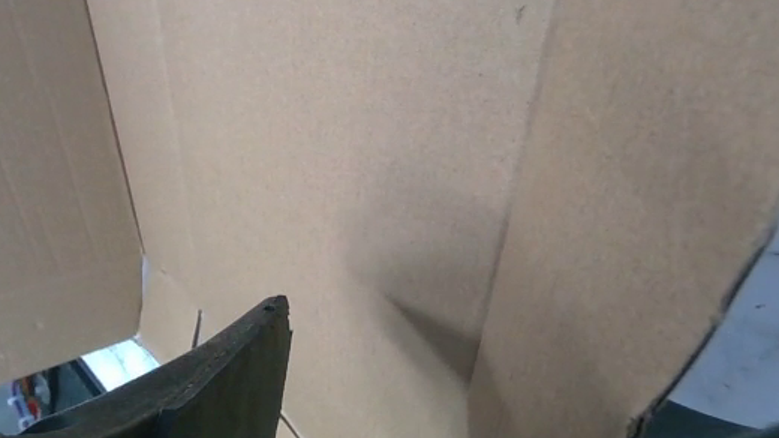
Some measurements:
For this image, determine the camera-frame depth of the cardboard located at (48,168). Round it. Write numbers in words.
Twelve inches
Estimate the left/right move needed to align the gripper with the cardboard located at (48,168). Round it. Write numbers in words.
Left: seven inches
